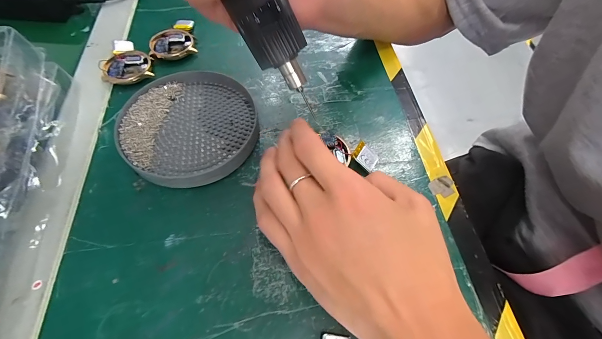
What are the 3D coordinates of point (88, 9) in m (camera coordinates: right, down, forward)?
(-0.265, -0.200, 0.335)

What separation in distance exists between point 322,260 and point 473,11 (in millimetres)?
326

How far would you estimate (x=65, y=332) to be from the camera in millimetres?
166

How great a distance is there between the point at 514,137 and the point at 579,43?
156 mm

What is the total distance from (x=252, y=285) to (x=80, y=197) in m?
0.152

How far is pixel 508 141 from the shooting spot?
0.385 meters

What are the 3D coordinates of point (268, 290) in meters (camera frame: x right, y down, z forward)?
(-0.022, 0.081, 0.180)

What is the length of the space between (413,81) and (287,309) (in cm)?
140.0

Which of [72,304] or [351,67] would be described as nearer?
[72,304]

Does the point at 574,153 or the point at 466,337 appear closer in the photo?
the point at 466,337

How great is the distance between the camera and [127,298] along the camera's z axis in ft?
0.574

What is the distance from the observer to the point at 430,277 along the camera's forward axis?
14.3cm

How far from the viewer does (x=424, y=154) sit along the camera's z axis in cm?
23.9

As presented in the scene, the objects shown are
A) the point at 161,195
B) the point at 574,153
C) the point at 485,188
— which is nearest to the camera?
the point at 161,195

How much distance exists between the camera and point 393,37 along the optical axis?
297mm

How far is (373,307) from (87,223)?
206mm

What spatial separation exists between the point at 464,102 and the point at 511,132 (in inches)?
40.17

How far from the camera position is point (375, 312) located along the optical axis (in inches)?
5.43

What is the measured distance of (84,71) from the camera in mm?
272

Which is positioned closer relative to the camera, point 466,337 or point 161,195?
point 466,337

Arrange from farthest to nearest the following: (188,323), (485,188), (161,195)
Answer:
(485,188), (161,195), (188,323)

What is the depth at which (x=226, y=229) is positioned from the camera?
0.200 m

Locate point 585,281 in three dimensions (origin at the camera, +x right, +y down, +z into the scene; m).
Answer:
(0.286, 0.113, 0.270)
